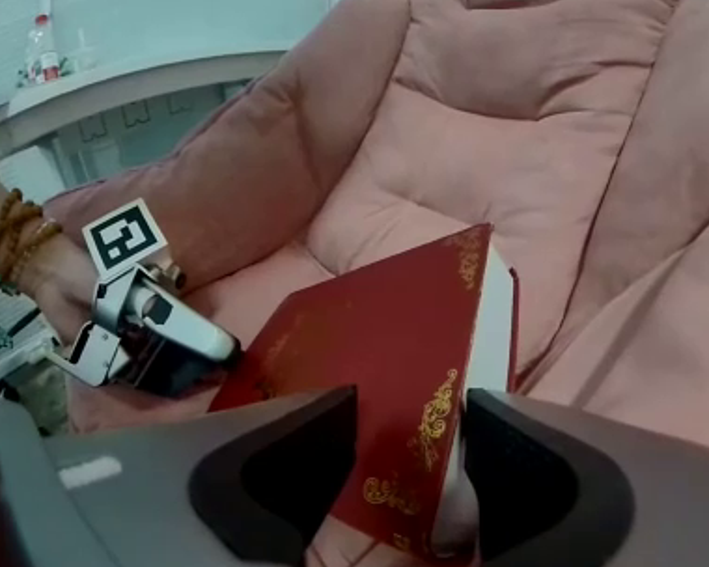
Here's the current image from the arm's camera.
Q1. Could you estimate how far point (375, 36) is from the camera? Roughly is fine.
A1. approx. 34 centimeters

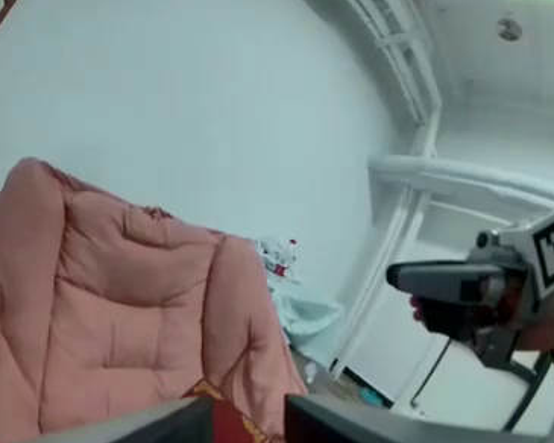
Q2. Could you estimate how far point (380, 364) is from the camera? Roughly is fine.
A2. approx. 190 centimeters

